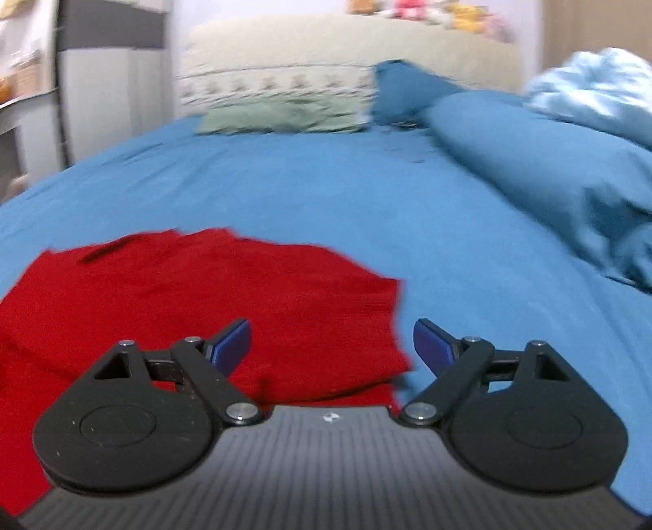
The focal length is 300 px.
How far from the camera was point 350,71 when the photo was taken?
48.41 inches

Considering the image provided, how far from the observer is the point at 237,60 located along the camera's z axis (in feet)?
4.033

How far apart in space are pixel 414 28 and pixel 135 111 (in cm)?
143.9

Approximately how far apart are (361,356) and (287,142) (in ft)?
2.492

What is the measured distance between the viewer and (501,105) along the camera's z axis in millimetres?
539

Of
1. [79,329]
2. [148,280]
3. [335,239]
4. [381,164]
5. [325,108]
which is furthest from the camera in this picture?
[325,108]

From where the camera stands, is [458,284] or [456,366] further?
[458,284]

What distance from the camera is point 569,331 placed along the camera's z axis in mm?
184

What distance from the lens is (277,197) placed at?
43.2cm

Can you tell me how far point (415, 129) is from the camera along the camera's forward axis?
3.693 ft

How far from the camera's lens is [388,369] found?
0.170 meters

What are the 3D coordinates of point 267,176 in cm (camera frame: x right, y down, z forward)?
(-11.5, -14.3, 52.7)

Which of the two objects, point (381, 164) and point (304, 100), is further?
point (304, 100)

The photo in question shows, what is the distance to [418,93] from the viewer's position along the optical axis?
1107 mm

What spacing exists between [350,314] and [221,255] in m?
0.139

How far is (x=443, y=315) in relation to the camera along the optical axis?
0.717 ft

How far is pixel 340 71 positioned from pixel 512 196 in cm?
113.6

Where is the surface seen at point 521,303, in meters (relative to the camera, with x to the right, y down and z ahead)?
(0.164, 0.041, 0.222)

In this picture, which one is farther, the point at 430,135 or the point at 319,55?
the point at 319,55

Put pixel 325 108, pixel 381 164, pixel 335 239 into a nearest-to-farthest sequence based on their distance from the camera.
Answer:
1. pixel 335 239
2. pixel 381 164
3. pixel 325 108

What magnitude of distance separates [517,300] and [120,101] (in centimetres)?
159.2

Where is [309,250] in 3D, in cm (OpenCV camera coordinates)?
(-2.0, -0.4, 27.7)

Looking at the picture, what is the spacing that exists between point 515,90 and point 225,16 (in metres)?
1.608
